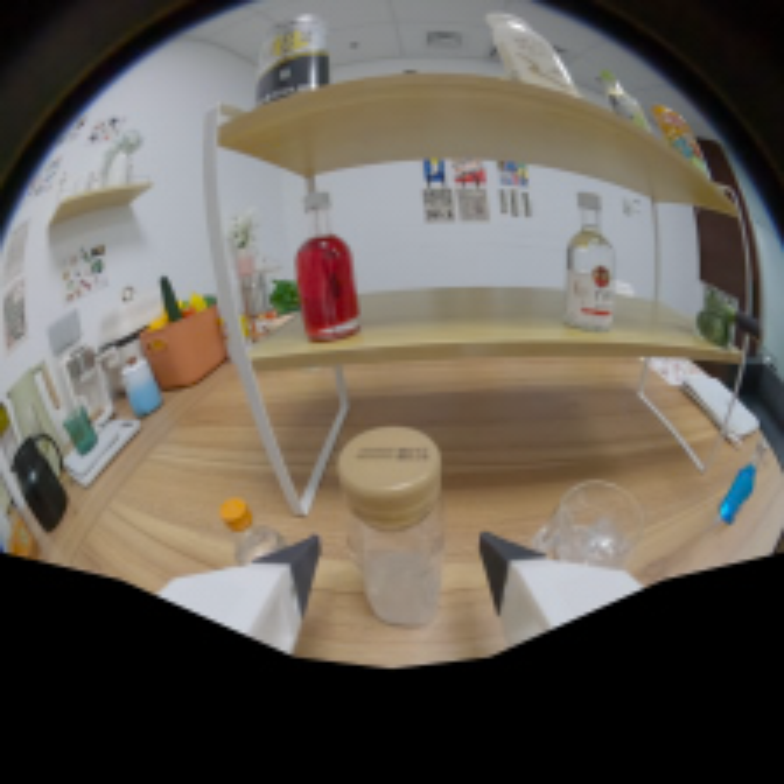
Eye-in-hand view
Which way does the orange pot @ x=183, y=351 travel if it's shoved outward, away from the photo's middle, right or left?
left

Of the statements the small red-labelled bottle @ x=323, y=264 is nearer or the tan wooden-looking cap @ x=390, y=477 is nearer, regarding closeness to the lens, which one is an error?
the small red-labelled bottle is nearer

